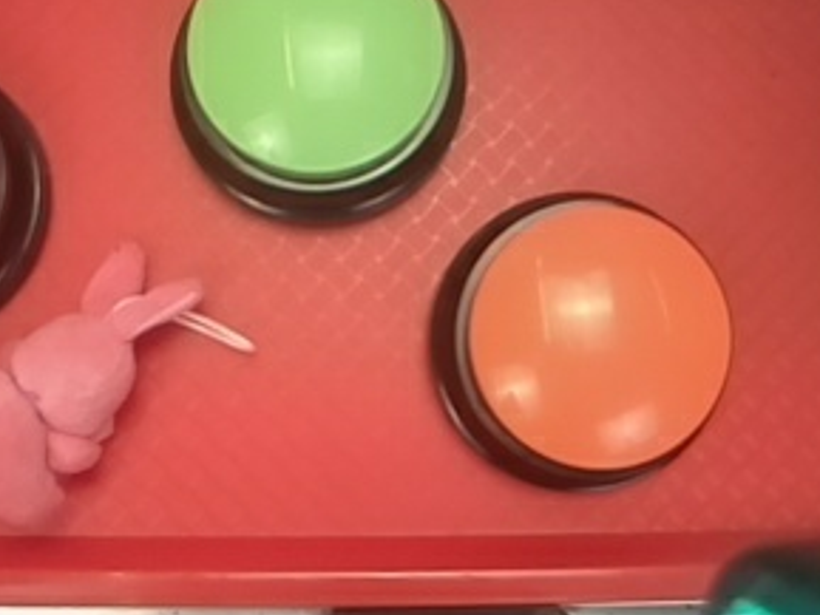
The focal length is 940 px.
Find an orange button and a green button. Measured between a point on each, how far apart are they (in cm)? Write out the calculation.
Orange button: pixel (588, 335), depth ≈ 24.6 cm
Green button: pixel (319, 60), depth ≈ 25.1 cm
Difference in the image plane ≈ 10.3 cm
Depth difference = 25.1 - 24.6 = 0.5 cm
Straight-line distance = √(difference in the image plane² + depth difference²) = √(10.3² + 0.5²) = 10.3 cm
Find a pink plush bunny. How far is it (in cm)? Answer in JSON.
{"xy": [46, 398], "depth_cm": 24.8}
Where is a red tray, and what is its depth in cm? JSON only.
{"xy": [384, 505], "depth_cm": 27.8}
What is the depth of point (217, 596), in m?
0.263
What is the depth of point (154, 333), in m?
0.279
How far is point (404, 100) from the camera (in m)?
0.254
